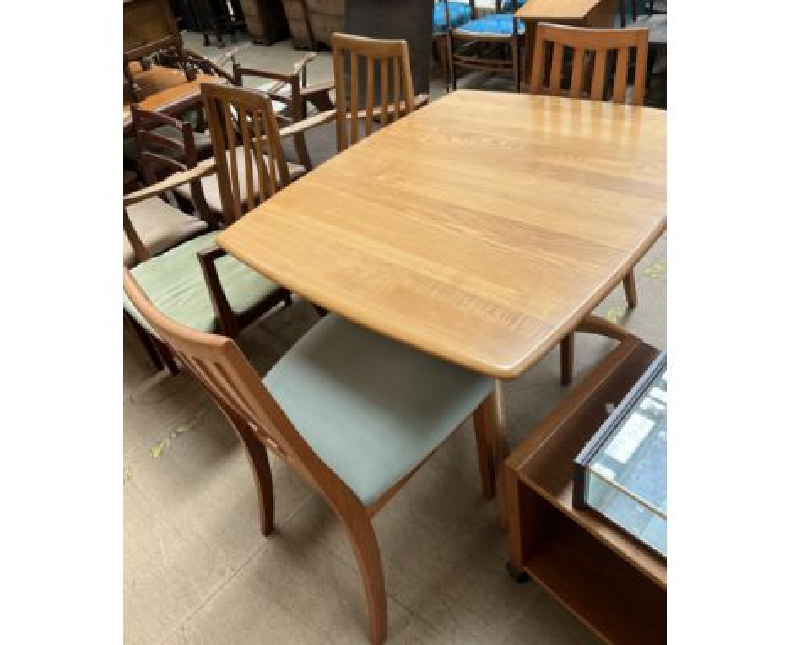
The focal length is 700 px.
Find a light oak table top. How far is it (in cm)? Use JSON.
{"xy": [471, 223], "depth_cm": 140.3}
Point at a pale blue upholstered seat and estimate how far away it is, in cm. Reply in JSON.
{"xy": [370, 402], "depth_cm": 138.3}
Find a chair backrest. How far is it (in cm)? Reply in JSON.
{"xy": [235, 389], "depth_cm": 107.2}
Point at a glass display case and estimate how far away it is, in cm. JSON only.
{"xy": [630, 463], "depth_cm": 114.2}
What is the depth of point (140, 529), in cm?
175.0
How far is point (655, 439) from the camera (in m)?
1.17
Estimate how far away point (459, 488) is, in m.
1.71
